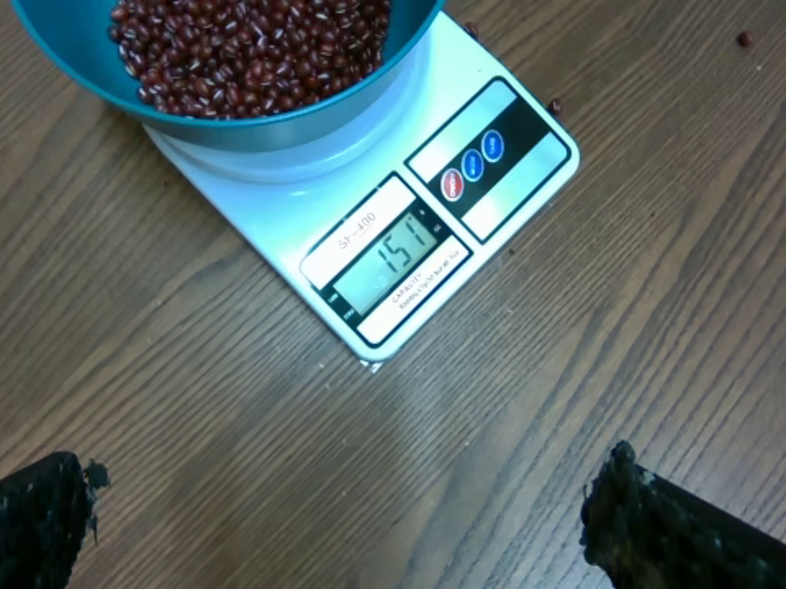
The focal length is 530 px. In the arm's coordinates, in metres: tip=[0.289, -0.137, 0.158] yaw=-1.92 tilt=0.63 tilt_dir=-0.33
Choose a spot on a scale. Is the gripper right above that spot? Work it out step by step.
Scale: pixel (377, 210)
Going straight down, the gripper lands at: (351, 424)
Offset right in the image ≈ 0.012 m
Offset up in the image ≈ 0.102 m
Image right, in the arm's axes = (cos(yaw), sin(yaw)) = (cos(-1.92), sin(-1.92)) = (-0.342, -0.940)
Image up, in the arm's axes = (-sin(yaw), cos(yaw)) = (0.940, -0.342)
Move = offset right × image right + offset up × image up = 0.012 × (-0.342, -0.940) + 0.102 × (0.940, -0.342) = (0.092, -0.046) m
Goal = tip + move = (0.289, -0.137) + (0.092, -0.046) = (0.381, -0.183) m
Distance to move = √(0.092² + (-0.046)²) = 0.103 m
Lined up (within 0.02 m)? 0.103 ≥ 0.02, so no
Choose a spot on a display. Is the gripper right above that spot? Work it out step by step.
Display: pixel (392, 256)
Going straight down, the gripper lands at: (351, 424)
Offset right in the image ≈ 0.019 m
Offset up in the image ≈ 0.080 m
Image right, in the arm's axes = (cos(yaw), sin(yaw)) = (cos(-1.92), sin(-1.92)) = (-0.342, -0.940)
Image up, in the arm's axes = (-sin(yaw), cos(yaw)) = (0.940, -0.342)
Move = offset right × image right + offset up × image up = 0.019 × (-0.342, -0.940) + 0.080 × (0.940, -0.342) = (0.069, -0.045) m
Goal = tip + move = (0.289, -0.137) + (0.069, -0.045) = (0.358, -0.182) m
Distance to move = √(0.069² + (-0.045)²) = 0.082 m
Lined up (within 0.02 m)? 0.082 ≥ 0.02, so no
